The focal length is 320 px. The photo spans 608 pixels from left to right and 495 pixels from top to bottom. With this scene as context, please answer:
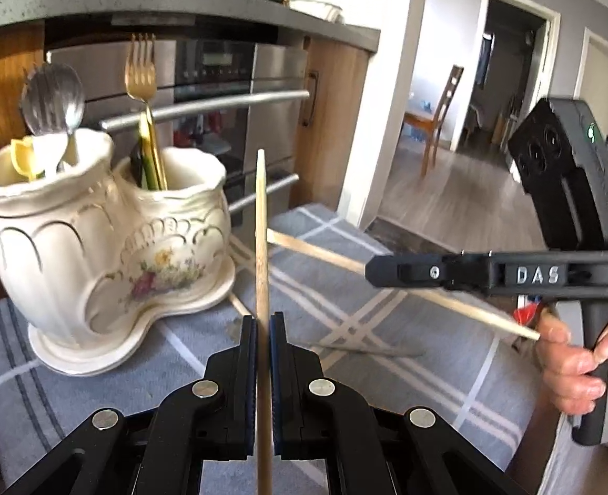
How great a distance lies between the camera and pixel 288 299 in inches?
11.65

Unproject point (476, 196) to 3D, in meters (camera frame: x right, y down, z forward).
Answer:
(1.361, -0.387, 2.260)

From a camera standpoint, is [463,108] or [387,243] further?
[463,108]

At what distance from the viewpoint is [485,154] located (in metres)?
3.79

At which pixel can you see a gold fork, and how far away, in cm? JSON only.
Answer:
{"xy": [141, 77], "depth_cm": 21.6}

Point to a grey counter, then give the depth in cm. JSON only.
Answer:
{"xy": [54, 9], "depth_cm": 19.2}

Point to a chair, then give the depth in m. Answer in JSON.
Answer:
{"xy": [434, 129], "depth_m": 2.131}

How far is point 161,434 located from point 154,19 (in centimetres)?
62.1

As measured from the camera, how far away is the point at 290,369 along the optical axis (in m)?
0.09

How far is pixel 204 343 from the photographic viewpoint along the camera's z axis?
23.8 centimetres

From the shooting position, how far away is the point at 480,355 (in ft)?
0.90

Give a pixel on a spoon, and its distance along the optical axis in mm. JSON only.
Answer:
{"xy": [54, 104], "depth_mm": 135}

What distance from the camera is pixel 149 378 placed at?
7.86 inches

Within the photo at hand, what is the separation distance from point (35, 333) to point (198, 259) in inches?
5.60

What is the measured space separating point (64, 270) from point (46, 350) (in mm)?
95

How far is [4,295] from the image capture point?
0.966 feet

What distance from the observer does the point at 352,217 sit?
1347mm

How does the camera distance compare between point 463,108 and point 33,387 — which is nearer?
point 33,387

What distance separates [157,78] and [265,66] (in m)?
0.27

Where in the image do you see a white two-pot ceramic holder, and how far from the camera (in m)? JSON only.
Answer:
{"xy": [97, 256], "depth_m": 0.142}

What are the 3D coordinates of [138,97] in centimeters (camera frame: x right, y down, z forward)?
(-13.1, -12.3, 21.8)

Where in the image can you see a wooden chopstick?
[262, 225]
